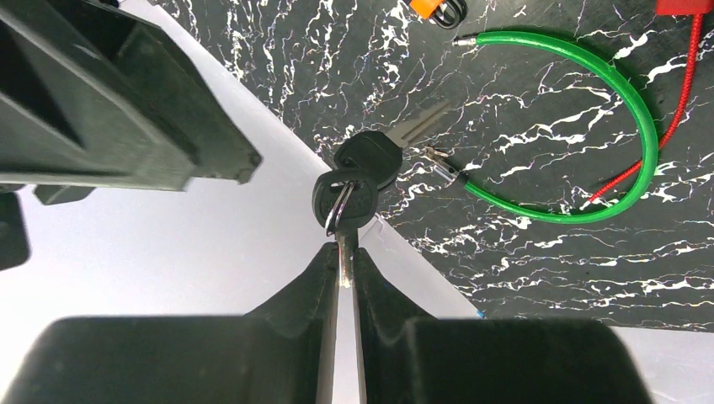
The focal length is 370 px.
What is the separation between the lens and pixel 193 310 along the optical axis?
2.388 ft

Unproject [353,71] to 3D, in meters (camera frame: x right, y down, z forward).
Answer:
(0.004, -0.214, 0.579)

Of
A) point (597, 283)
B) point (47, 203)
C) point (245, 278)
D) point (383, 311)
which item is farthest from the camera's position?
point (245, 278)

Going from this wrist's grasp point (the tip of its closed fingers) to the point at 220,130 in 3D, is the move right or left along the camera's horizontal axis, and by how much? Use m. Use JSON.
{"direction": "left", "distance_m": 0.047}

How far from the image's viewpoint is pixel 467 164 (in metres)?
0.566

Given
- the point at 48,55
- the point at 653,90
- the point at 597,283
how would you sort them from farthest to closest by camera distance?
the point at 597,283 > the point at 653,90 > the point at 48,55

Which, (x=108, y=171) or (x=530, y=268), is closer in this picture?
(x=108, y=171)

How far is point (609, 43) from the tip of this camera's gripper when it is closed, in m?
0.347

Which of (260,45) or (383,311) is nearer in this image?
(383,311)

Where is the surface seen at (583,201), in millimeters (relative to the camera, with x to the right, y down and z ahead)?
(309, -5, 477)

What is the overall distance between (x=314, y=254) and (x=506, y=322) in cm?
81.8

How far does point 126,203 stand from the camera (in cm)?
73.5

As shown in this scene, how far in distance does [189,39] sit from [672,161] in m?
0.931

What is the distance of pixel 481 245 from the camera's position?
2.314 feet

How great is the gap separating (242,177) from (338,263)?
0.051 meters

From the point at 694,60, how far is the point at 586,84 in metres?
0.083

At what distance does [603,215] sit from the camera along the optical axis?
45.7 cm

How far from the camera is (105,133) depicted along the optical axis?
10.5 centimetres

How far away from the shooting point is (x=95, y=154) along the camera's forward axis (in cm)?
10.8

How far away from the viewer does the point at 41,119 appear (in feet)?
0.347

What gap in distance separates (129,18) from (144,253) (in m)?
0.686

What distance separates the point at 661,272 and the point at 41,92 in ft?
2.101

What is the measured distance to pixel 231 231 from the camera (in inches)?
31.16

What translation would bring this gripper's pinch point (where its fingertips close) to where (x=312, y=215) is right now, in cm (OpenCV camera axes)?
(-8.6, 0.5, 71.1)

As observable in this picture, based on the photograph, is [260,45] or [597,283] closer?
[597,283]

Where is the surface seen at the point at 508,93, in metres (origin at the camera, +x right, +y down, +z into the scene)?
(0.190, -0.134, 0.435)

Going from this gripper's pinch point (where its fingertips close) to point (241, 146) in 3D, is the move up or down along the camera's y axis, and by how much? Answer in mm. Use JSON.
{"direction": "up", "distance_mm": 40}
